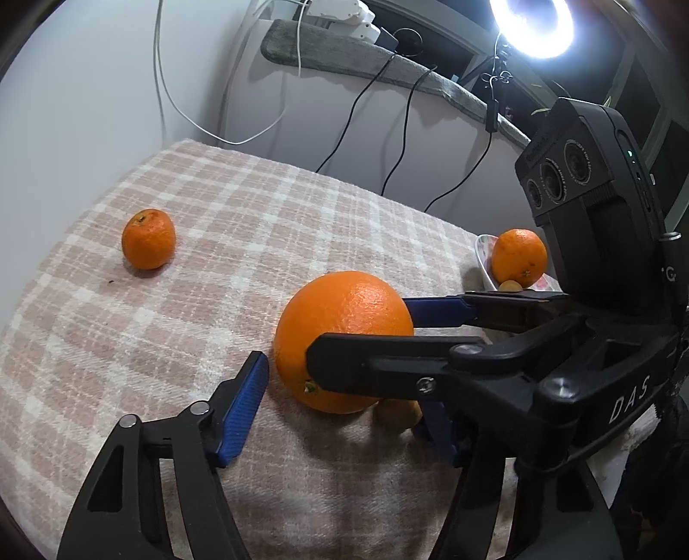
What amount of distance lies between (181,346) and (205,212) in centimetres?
12.1

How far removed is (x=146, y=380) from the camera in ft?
0.319

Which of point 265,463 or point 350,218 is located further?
point 350,218

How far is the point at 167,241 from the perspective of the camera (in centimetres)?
13.6

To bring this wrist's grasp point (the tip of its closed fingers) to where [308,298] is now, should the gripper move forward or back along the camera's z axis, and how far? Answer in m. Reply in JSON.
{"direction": "back", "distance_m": 0.024}

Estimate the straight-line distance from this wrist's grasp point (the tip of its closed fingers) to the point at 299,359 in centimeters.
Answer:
4.1

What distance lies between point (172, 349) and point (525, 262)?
314 millimetres

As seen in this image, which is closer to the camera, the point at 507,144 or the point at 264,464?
the point at 264,464

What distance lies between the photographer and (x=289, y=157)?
1.473ft

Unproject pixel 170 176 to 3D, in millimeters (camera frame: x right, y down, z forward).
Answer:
(-165, -108, 204)

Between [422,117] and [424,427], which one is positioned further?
[422,117]

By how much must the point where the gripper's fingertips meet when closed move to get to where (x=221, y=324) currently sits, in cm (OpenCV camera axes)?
(-6.5, -1.4, 0.4)

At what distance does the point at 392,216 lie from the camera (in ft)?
0.954

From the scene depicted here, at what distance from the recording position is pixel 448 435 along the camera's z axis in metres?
0.067

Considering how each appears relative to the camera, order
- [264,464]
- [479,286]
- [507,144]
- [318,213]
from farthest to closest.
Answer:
1. [507,144]
2. [479,286]
3. [318,213]
4. [264,464]

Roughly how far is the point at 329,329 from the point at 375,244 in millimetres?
155

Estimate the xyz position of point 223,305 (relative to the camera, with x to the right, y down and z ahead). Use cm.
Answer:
(-6.7, 1.1, 14.3)

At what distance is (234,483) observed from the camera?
0.085 m

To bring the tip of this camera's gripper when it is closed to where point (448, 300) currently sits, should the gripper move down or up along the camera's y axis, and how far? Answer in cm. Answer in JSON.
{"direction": "up", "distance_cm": 2.7}

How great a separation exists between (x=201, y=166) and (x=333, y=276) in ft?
0.715

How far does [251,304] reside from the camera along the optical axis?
151 millimetres

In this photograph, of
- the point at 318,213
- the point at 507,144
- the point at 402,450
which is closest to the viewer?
the point at 402,450

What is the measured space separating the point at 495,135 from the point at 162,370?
58.4 centimetres

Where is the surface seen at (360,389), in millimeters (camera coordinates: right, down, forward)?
(6, 30, 73)

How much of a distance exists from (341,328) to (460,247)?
26.8cm

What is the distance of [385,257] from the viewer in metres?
0.229

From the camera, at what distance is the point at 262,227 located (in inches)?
7.90
